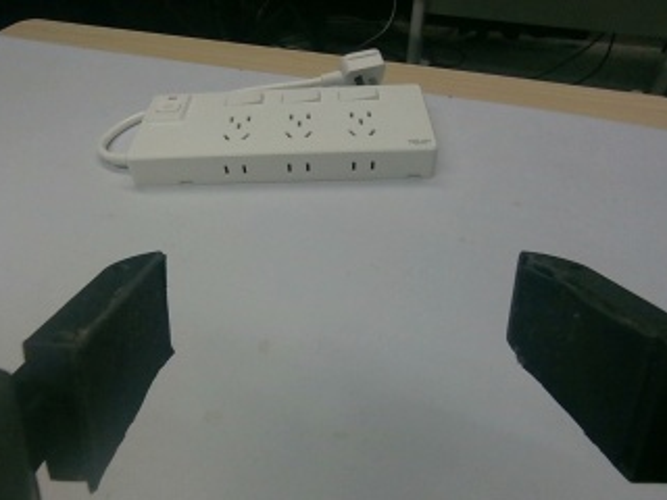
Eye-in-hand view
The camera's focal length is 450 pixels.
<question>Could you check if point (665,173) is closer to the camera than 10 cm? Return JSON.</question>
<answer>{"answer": false}</answer>
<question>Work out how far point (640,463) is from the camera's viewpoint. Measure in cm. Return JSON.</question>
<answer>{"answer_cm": 7.2}</answer>
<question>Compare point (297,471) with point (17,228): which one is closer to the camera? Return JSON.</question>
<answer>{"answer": "point (297,471)"}</answer>
